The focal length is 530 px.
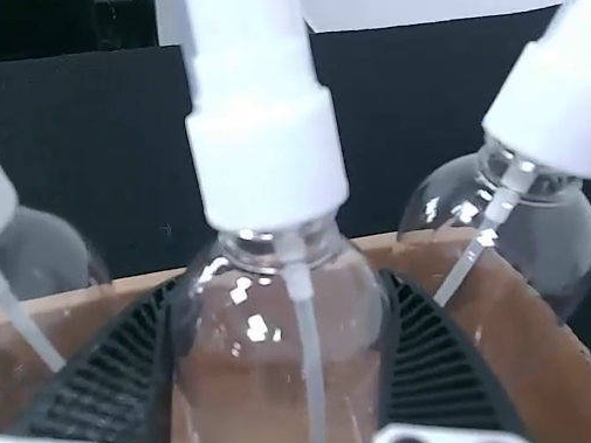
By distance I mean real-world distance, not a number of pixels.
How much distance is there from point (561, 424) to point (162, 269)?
14.5 cm

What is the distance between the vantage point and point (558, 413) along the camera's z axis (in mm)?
160

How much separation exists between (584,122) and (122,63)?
26.8 cm

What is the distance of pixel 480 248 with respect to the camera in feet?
0.382

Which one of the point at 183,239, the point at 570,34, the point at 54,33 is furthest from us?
the point at 54,33

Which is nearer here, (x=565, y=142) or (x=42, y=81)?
(x=565, y=142)

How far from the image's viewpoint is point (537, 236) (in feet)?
0.368

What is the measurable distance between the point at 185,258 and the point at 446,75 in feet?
0.644

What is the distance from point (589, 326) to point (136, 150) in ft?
0.683

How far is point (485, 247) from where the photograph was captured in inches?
4.56

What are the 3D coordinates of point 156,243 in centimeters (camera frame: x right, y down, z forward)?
(-5.8, 0.9, 22.0)

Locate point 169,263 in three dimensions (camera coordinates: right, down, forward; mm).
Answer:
(-51, 17, 214)

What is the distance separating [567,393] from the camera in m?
0.157

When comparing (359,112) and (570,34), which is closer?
(570,34)

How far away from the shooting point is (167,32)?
1399 mm

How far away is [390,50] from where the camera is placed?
1.092ft

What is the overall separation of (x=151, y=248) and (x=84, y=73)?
0.453ft

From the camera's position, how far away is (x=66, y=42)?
1.271 metres

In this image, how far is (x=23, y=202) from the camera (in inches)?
9.06

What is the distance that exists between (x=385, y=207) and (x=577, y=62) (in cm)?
15.6

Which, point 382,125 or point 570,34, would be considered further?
point 382,125

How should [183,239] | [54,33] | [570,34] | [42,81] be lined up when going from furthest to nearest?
[54,33]
[42,81]
[183,239]
[570,34]

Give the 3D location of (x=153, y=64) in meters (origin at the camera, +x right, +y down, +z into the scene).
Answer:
(-0.083, -0.092, 0.303)
